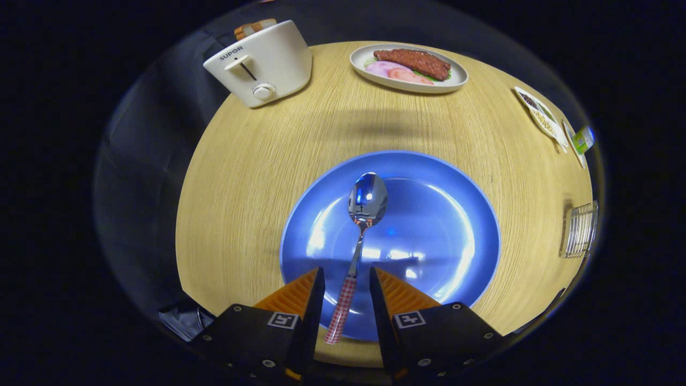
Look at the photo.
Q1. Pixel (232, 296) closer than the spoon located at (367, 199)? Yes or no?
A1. No.

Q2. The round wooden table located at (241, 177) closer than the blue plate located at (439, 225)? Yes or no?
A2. No.

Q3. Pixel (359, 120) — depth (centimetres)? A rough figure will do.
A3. It's about 20 centimetres away.

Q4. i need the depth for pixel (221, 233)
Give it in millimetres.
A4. I'd say 201 millimetres.

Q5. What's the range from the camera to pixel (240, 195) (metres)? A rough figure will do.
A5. 0.20 metres, roughly.

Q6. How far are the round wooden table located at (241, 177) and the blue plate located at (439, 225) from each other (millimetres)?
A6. I'd say 249 millimetres.

